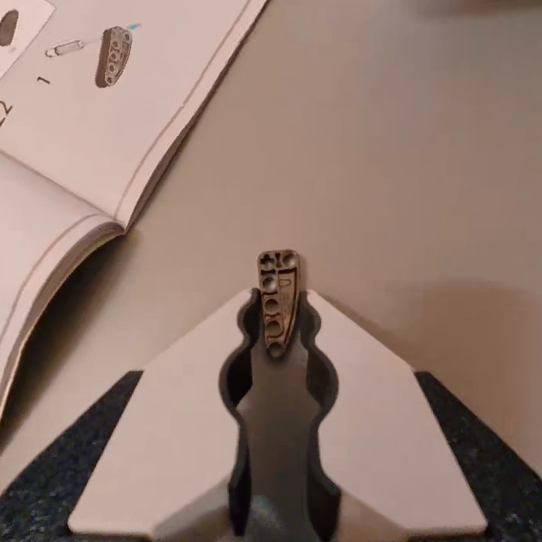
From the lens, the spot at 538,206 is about 16.1 cm away.
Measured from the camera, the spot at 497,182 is 16.4 cm away.
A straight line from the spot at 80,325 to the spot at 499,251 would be 16.2 cm long.
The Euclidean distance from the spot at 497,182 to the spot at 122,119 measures 14.6 cm.
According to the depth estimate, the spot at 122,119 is 16.9 cm from the camera.
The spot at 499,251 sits 15.7 cm from the camera.
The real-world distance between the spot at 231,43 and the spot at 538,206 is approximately 13.6 cm.
